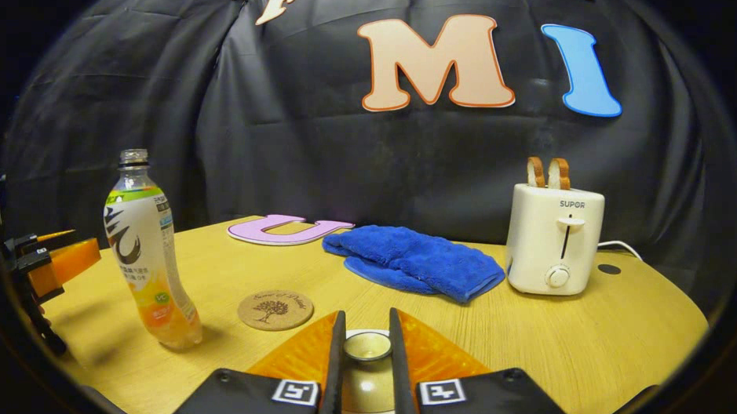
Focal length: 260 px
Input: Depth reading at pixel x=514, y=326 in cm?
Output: 23.7
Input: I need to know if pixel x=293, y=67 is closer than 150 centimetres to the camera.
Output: Yes
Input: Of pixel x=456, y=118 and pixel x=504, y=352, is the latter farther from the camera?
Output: No
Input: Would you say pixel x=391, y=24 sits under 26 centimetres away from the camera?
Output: No
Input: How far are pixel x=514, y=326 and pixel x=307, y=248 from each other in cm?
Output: 44.4
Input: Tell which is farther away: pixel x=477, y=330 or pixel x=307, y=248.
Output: pixel x=307, y=248
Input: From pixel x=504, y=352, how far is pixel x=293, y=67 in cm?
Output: 96.8
